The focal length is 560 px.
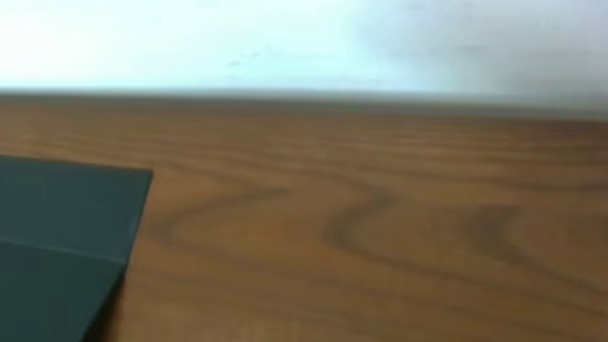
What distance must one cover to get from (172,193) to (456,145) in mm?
208

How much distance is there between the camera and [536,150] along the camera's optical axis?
400 mm

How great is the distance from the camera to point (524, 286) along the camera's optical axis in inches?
14.33

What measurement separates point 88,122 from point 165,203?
0.115 m

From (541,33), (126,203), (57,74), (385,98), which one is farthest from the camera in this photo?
(57,74)

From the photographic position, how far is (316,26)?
0.415 m

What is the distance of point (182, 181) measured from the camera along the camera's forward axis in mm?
431

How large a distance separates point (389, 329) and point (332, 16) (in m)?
0.214

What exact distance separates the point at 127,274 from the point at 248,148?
13.4 cm

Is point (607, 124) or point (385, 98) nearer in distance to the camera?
point (607, 124)

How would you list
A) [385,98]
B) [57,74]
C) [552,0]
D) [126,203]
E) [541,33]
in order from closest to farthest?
[552,0] < [541,33] < [126,203] < [385,98] < [57,74]

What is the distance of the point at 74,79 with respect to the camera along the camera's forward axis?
51.3 centimetres

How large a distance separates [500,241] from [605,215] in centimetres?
6.1

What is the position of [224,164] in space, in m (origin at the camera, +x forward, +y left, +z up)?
(0.432, 0.063, 0.005)

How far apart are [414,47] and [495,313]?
0.189 m

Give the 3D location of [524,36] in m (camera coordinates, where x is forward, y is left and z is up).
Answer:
(0.403, -0.140, 0.086)

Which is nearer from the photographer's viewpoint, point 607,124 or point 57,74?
point 607,124

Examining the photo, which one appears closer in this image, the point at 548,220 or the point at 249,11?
the point at 548,220

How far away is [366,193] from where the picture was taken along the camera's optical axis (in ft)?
1.328

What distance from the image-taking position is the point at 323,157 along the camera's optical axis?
1.383 ft

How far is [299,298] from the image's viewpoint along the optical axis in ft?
1.247

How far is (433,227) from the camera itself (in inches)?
15.28

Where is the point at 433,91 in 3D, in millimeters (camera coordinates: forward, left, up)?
(460, -96, 59)
